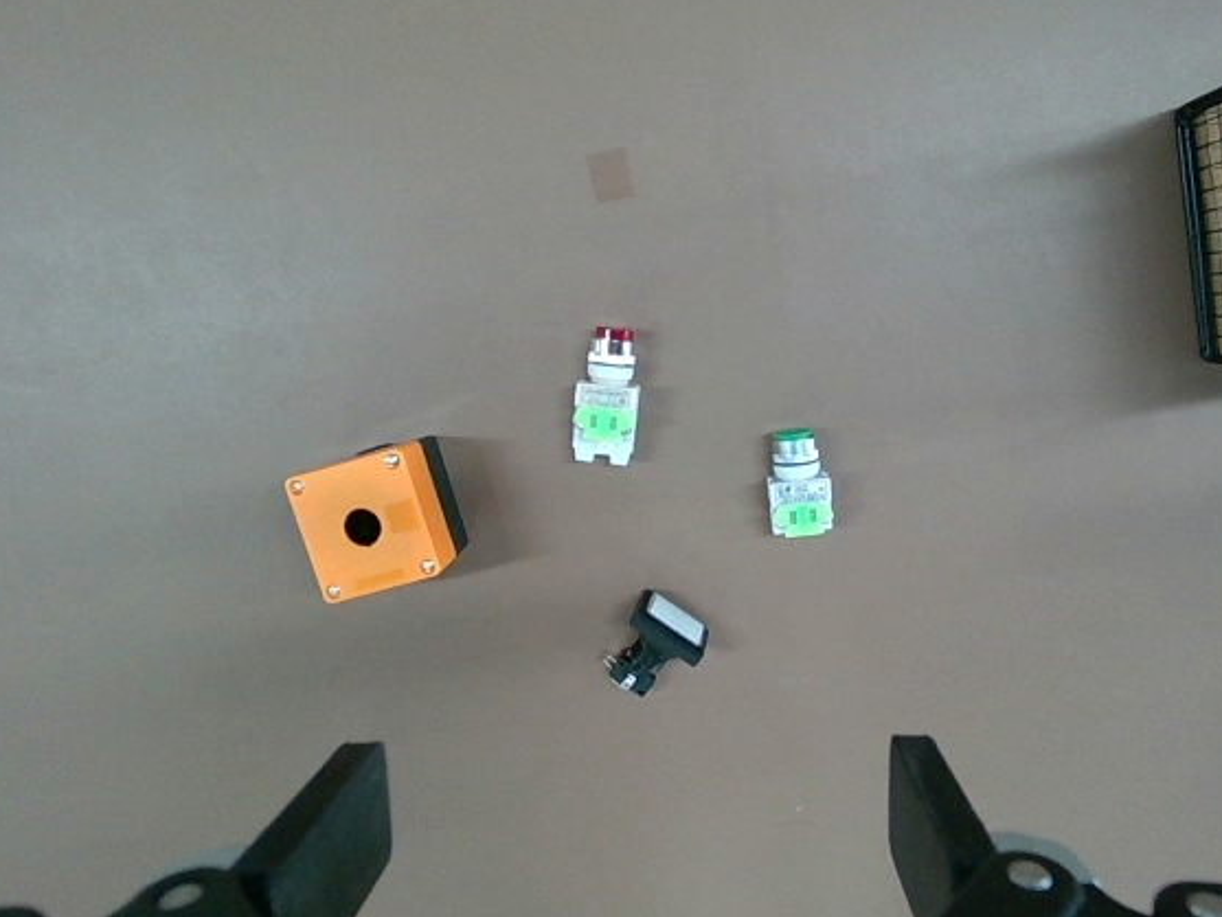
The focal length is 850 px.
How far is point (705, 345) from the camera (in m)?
0.53
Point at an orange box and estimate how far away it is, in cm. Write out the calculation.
Position in the image: (376, 514)
Endpoints: (305, 544), (453, 497)
Span in the image = sqrt((453 - 305)^2 + (544 - 497)^2) = 155 px
Actual span: about 8.8 cm
Distance = focal length * actual span / span in the image = 850 * 8.8 / 155 = 48.3 cm
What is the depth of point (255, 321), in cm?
53.0
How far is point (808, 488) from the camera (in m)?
0.52
